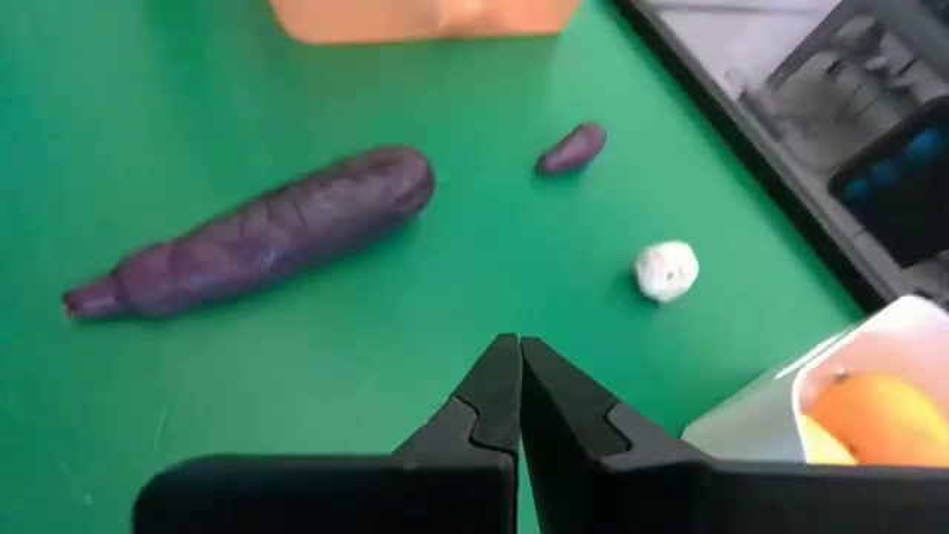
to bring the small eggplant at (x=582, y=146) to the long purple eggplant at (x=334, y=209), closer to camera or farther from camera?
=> closer
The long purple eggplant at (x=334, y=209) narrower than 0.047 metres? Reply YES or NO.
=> YES
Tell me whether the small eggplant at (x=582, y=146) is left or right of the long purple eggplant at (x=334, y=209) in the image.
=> right
